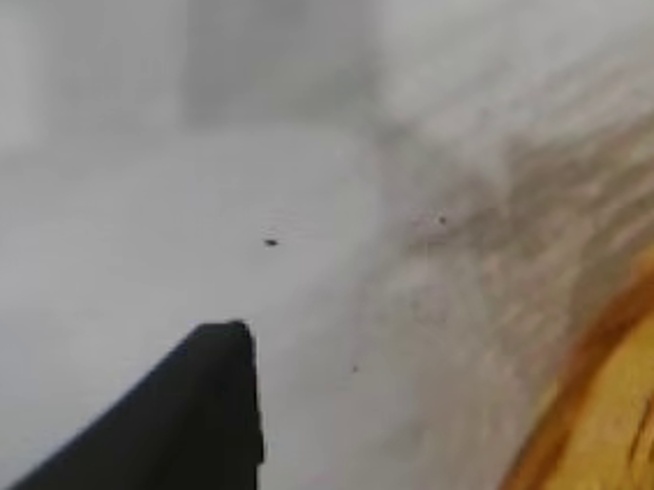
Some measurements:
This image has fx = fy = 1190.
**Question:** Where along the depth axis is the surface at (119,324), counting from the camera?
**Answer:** 18.3 cm

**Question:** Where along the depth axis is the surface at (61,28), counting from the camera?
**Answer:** 17.4 cm

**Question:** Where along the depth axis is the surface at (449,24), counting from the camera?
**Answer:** 17.2 cm

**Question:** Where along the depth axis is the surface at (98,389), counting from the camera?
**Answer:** 18.6 cm

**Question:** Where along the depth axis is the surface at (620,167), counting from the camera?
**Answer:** 17.7 cm

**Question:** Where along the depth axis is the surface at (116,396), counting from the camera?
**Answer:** 18.7 cm

